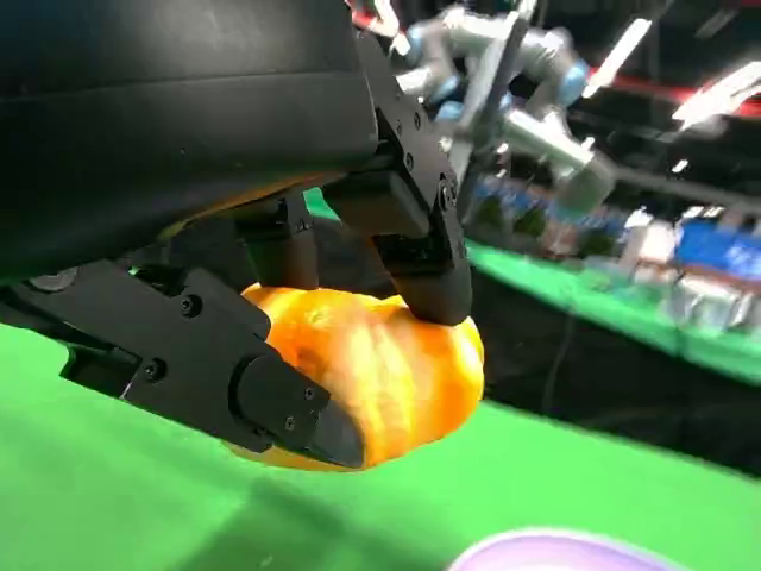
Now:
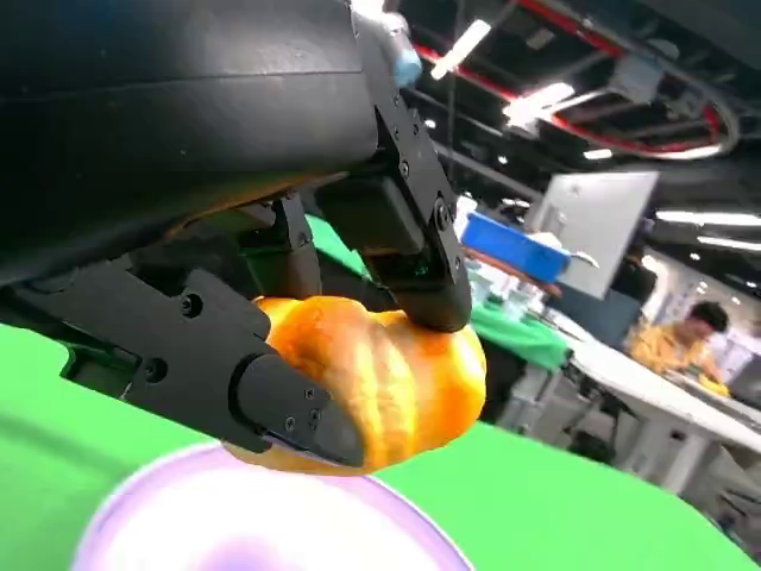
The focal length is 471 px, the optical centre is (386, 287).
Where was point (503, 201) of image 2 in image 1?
[686, 210]
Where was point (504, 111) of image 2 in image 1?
[676, 114]
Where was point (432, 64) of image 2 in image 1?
[588, 81]
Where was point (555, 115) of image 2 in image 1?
[746, 104]
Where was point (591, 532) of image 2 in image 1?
out of view
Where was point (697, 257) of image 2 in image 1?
out of view
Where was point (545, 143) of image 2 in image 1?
[732, 141]
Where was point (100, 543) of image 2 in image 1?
out of view
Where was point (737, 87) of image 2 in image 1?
out of view
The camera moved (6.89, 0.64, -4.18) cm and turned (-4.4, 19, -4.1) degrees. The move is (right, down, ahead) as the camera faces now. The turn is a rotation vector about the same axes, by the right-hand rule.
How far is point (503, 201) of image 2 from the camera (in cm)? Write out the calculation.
Same point in image 1: (686, 210)
Lens distortion: small
Corrected for the turn = (686, 210) rotated by (4.4, -19, 4.1) degrees = (507, 199)
Disparity in x = 507 − 503 = 4 px, too small to triangulate
Estimated depth ≈ 620.5 cm
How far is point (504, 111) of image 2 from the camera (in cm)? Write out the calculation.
Same point in image 1: (676, 114)
Lens distortion: small
Corrected for the turn = (676, 114) rotated by (4.4, -19, 4.1) degrees = (507, 112)
Disparity in x = 507 − 504 = 3 px, too small to triangulate
Estimated depth ≈ 587.4 cm
